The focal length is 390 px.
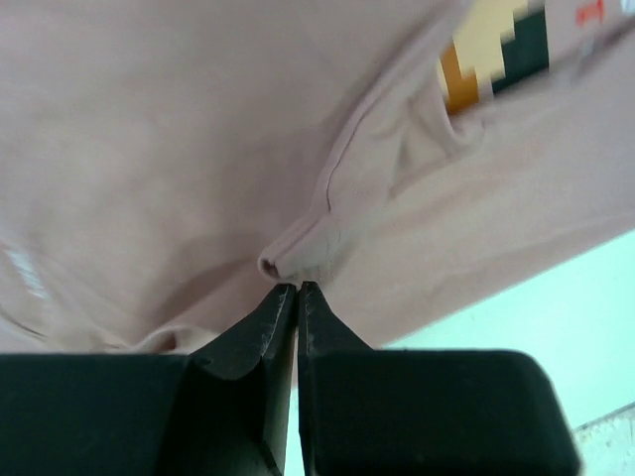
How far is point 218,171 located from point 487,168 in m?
0.13

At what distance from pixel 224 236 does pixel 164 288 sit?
42 millimetres

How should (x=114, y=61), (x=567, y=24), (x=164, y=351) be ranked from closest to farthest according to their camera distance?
(x=114, y=61) → (x=567, y=24) → (x=164, y=351)

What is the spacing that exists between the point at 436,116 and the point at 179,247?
0.429 feet

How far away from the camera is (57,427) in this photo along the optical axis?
3.0 centimetres

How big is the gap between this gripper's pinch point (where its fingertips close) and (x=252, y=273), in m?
0.05

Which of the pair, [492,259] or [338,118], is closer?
[338,118]

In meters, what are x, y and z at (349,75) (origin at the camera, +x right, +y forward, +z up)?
(0.015, 0.158, 0.069)

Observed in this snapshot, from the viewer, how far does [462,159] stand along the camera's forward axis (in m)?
0.19

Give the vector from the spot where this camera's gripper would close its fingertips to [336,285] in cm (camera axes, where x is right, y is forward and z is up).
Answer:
(1.8, 5.7, -0.5)

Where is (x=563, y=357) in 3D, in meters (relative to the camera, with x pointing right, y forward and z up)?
(0.180, 0.276, -0.081)

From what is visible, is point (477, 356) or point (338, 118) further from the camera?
point (338, 118)

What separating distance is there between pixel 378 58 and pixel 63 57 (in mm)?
119

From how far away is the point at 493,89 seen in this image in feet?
0.57

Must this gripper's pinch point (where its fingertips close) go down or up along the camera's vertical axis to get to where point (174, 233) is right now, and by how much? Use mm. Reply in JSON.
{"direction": "up", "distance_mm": 22}

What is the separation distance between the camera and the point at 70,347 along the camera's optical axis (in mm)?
196

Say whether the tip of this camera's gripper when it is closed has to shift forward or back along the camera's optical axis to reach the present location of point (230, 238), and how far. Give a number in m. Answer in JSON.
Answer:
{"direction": "forward", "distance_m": 0.033}

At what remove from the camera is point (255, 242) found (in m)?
0.19

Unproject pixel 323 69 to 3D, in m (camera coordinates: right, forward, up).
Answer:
(0.004, 0.155, 0.070)

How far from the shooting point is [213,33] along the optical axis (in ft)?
0.47

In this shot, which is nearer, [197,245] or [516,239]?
[197,245]

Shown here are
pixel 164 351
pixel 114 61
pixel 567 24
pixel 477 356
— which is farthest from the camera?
pixel 164 351

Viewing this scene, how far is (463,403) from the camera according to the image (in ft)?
0.10

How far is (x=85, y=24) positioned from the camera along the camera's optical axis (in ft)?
0.45

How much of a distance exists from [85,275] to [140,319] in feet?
0.11

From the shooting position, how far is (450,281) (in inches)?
8.69

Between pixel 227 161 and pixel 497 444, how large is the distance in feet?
0.51
